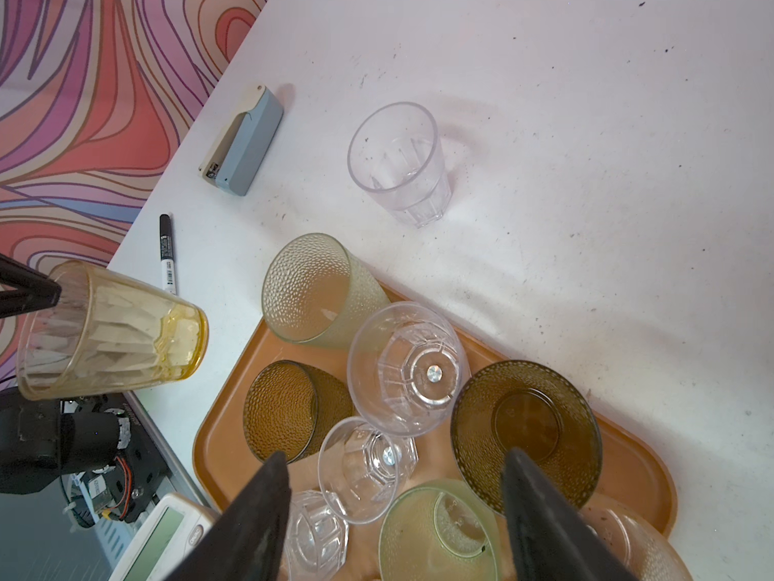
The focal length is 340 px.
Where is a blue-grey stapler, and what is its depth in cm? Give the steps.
Location: (238, 152)
Edges: (218, 187), (272, 94)
Span in pixels = √((272 - 218)² + (187 - 94)²) = 108 px
True span ≈ 14.2 cm
Distance = focal length · true span / span in pixels = 340 · 14.2 / 108 = 44.7 cm
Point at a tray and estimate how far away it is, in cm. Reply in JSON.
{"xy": [635, 480], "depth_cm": 23.5}
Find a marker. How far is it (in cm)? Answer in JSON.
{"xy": [163, 220], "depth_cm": 52.7}
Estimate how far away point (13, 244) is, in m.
0.530
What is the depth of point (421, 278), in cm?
34.4
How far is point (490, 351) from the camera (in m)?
0.294
